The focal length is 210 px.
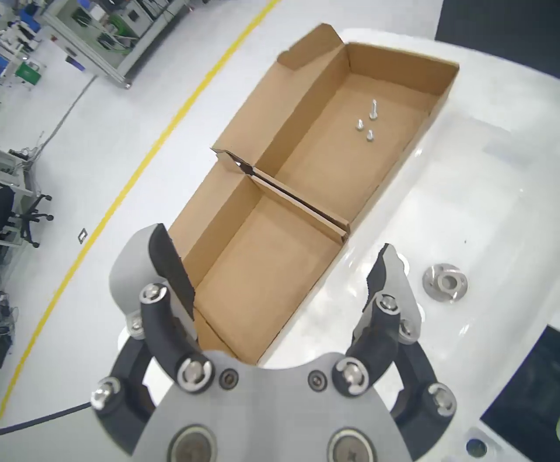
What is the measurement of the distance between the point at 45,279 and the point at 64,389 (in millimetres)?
1114

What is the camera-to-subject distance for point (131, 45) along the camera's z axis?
6.949 ft

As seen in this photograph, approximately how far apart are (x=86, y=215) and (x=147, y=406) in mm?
2599

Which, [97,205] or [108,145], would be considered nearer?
[97,205]

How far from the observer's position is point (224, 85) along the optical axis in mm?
1674

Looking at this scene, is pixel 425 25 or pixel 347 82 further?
pixel 425 25

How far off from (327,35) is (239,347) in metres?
0.646

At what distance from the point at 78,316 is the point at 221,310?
2.031 m

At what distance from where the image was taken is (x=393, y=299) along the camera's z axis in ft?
0.271

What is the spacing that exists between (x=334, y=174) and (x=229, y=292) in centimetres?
31.5

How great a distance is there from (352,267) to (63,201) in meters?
3.101

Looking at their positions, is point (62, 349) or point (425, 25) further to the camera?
point (62, 349)

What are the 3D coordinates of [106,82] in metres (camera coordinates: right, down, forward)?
(-2.148, -1.955, 2.503)

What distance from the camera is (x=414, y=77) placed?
14.32 inches

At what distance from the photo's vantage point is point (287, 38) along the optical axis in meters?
1.567

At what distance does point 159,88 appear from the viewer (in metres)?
2.011

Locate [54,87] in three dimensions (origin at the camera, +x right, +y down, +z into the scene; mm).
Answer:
(-3590, -2411, 3042)

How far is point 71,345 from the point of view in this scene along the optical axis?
5.244 feet

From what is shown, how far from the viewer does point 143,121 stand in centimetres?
196.6

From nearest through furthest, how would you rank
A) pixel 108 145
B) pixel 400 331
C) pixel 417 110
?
pixel 400 331 < pixel 417 110 < pixel 108 145

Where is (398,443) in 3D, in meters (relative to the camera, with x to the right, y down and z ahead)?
(0.030, 0.050, 0.046)

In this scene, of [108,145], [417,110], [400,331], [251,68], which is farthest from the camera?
[108,145]

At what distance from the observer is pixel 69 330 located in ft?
5.408
